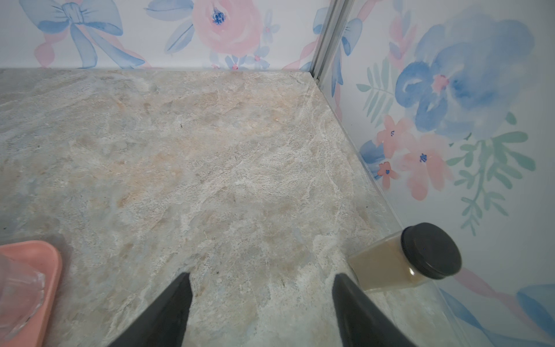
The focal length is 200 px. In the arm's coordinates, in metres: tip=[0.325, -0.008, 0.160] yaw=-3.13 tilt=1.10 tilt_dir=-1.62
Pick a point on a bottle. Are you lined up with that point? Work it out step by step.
Bottle: at (387, 267)
Spot straight below the gripper: (243, 307)
Gap right in the picture: about 0.137 m
Gap up in the picture: about 0.027 m
Picture right, in the arm's axes = (cos(yaw), sin(yaw)) = (cos(-3.13), sin(-3.13)) = (-1.000, -0.012)
Picture up, in the arm's axes = (-sin(yaw), cos(yaw)) = (0.012, -1.000)
Move = gap right * picture right + gap up * picture up = 0.137 * (-1.000, -0.012) + 0.027 * (0.012, -1.000) = (-0.137, -0.029) m
Target = tip + move = (0.325, -0.008) + (-0.137, -0.029) = (0.188, -0.037) m
Distance to move = sqrt((-0.137)^2 + (-0.029)^2) = 0.140 m
Lined up (within 0.02 m)? 0.140 >= 0.02, so no
